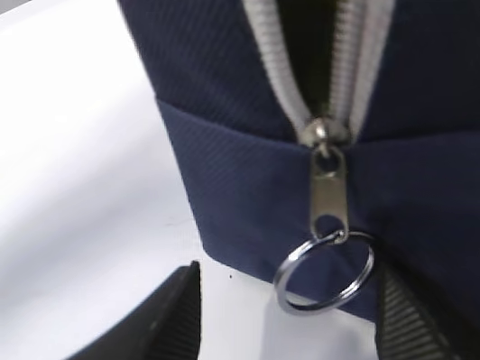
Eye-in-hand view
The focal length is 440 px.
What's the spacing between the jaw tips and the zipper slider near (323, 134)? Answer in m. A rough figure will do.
Distance is 0.05 meters.
